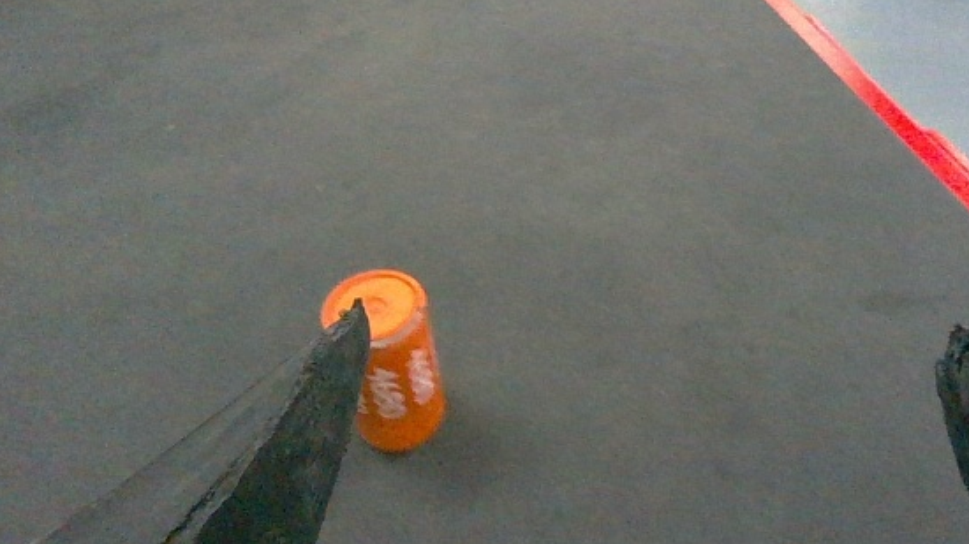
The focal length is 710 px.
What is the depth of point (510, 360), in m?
0.395
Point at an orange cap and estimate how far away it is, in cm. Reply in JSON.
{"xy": [390, 360], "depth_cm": 30.7}
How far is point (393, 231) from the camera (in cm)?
49.0
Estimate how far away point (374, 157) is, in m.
0.574
